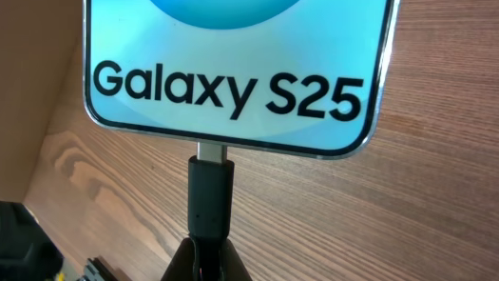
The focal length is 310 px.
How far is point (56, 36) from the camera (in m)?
0.778
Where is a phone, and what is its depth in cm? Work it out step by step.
Location: (237, 54)
Endpoints: (85, 63), (388, 63)
Apparent span = 388 - 85 = 303 px
Physical span ≈ 7.2 cm
Distance from the camera = focal length × physical span / apparent span = 310 × 7.2 / 303 = 7.4 cm
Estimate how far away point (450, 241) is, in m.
0.259
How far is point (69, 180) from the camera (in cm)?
69.0
